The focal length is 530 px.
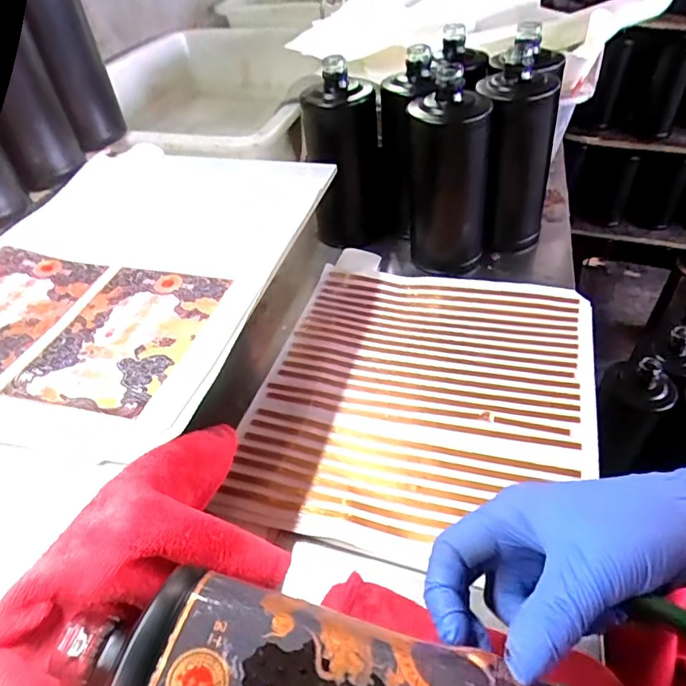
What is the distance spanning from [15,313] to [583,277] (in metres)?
0.972

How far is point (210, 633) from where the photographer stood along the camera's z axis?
18.2cm

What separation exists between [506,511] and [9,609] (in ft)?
0.688

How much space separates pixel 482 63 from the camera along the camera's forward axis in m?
0.638

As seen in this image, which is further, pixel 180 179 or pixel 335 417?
pixel 180 179

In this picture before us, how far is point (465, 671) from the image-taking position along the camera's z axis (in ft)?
0.628

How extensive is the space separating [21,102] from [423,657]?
55.0 centimetres

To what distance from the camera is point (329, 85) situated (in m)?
0.590

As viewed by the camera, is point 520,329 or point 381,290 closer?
point 520,329

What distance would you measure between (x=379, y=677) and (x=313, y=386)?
30.7 centimetres

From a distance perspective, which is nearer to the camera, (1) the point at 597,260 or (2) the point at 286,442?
(2) the point at 286,442

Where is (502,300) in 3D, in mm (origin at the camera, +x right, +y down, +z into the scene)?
(161, -43, 531)

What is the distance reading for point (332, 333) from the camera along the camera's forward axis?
0.530 metres

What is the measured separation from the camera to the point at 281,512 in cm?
38.1

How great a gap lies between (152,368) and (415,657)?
8.75 inches

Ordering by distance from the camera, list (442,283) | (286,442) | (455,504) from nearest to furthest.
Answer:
(455,504) → (286,442) → (442,283)

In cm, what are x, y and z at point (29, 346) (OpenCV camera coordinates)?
(-21.0, 0.2, 35.3)

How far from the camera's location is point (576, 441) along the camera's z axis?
40.2 cm

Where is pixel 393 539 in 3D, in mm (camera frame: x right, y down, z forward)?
(34, 134, 360)

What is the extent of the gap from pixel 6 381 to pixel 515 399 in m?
0.369

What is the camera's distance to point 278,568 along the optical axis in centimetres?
27.8

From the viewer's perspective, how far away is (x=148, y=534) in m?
0.229

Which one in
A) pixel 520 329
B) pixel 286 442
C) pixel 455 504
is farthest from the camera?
pixel 520 329
